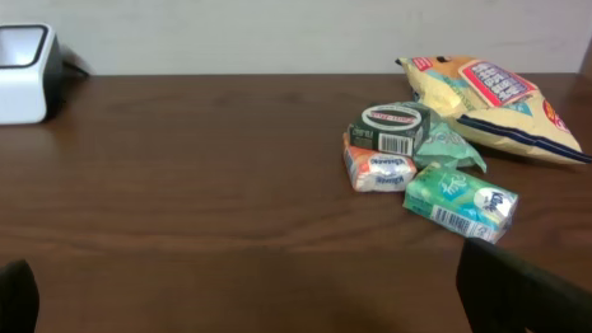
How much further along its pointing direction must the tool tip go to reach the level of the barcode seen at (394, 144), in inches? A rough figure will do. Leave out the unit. 11
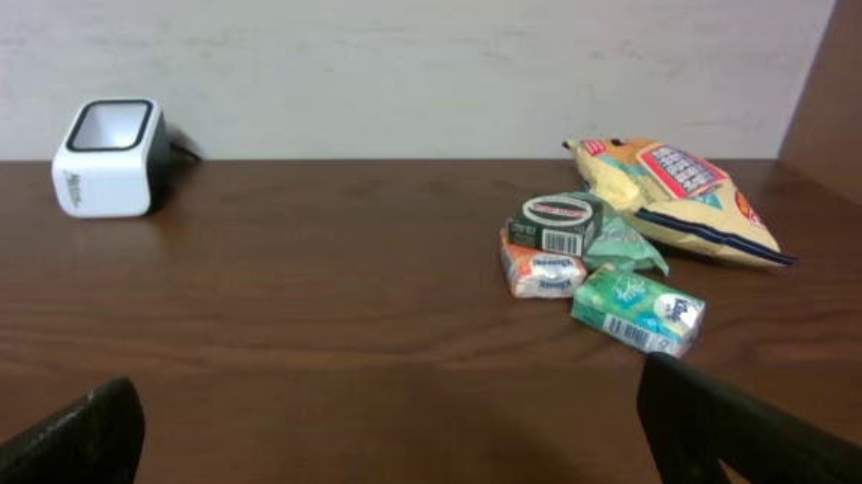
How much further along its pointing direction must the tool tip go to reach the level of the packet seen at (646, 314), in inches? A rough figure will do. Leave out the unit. 8
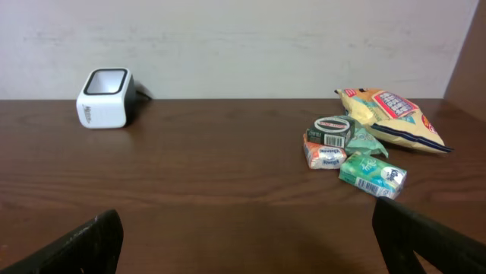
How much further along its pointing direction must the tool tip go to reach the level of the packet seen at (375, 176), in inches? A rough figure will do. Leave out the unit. 8
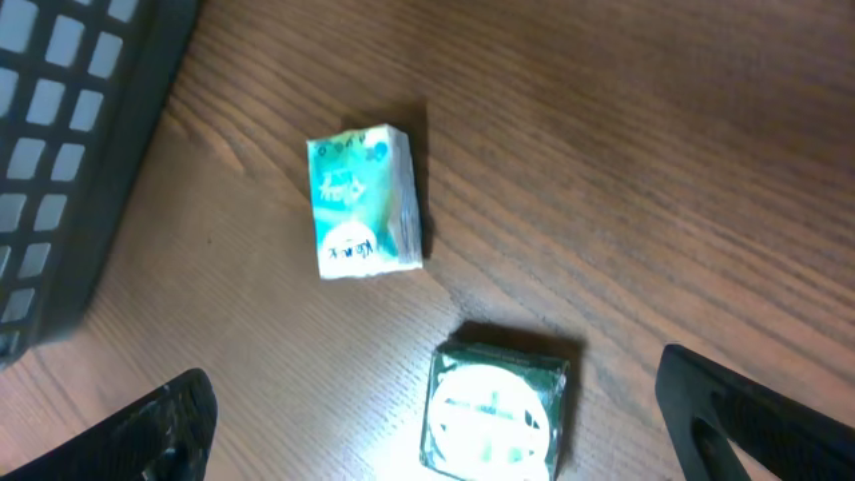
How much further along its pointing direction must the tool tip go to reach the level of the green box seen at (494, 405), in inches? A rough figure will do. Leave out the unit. 3
